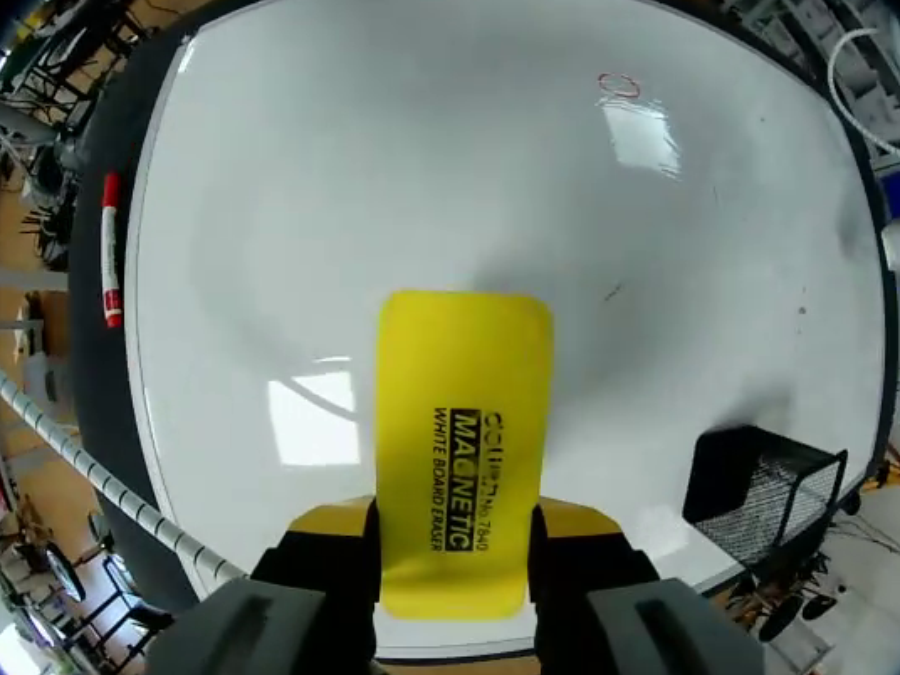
Width-wise, the yellow eraser comes in at five centimetres.
The z-distance from the camera to the yellow eraser is ten centimetres.
